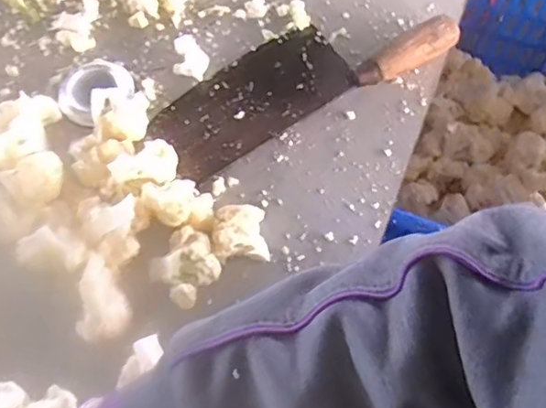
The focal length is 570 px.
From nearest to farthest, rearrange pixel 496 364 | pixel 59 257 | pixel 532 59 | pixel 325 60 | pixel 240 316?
pixel 496 364
pixel 240 316
pixel 59 257
pixel 325 60
pixel 532 59

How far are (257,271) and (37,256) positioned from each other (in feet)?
0.51

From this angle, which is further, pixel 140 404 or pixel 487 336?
pixel 140 404

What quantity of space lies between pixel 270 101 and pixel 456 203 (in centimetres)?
24.0

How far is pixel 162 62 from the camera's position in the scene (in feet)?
1.66

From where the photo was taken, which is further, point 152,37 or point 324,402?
point 152,37

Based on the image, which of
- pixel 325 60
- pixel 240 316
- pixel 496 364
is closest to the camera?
pixel 496 364

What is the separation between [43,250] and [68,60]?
0.20 metres

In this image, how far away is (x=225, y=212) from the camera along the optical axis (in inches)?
16.52

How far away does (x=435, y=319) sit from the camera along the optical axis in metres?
0.22

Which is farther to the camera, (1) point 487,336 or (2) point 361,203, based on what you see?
(2) point 361,203

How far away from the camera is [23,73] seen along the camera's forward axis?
0.50m

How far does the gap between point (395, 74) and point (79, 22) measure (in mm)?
291

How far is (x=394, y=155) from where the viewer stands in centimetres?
45.8

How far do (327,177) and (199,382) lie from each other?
0.24m

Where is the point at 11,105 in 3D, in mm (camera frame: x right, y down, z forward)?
(-205, -77, 446)

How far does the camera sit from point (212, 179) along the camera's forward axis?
1.484 feet

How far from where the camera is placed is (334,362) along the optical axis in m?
0.23

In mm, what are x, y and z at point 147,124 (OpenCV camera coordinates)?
(-103, -65, 468)

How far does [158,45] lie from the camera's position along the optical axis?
51.5 centimetres

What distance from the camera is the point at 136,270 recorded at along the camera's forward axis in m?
0.40

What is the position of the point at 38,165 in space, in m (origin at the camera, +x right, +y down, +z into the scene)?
(-0.173, -0.029, 0.419)

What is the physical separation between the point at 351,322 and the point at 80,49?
0.40 metres
